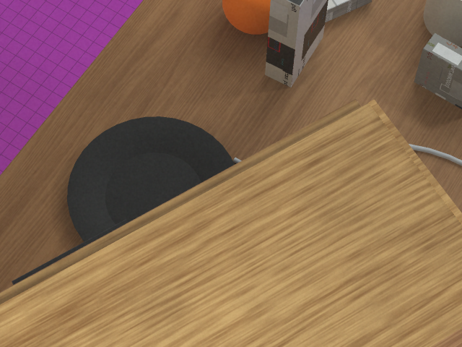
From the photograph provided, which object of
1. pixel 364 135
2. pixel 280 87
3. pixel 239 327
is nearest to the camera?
pixel 239 327

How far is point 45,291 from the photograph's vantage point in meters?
0.928

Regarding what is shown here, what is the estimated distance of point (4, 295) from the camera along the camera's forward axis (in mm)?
934

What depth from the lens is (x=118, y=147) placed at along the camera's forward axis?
1524 mm

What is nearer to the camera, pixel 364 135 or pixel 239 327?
pixel 239 327

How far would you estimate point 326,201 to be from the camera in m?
0.964

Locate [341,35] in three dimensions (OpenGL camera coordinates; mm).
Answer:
(136, 170, -1612)

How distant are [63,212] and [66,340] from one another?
23.38 inches

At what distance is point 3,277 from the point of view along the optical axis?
1458mm

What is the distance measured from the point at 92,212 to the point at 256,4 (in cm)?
31.4

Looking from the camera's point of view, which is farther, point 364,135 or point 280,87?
point 280,87

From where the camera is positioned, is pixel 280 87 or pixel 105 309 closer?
pixel 105 309

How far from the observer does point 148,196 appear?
1.502m

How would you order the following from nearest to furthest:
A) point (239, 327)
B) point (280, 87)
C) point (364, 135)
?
point (239, 327)
point (364, 135)
point (280, 87)

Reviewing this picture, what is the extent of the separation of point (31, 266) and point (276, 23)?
389 millimetres

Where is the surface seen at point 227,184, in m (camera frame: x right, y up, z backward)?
(-0.002, -0.008, -0.969)

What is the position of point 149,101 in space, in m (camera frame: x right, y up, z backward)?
(-0.098, 0.086, -1.565)

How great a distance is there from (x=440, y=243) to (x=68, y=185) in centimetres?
64.3

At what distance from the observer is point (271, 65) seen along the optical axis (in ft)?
5.109

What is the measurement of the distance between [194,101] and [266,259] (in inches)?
25.40

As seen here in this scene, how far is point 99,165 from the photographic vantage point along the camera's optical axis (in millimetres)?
1513

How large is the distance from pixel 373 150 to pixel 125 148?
58.8cm

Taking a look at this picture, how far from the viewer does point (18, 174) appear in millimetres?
1517
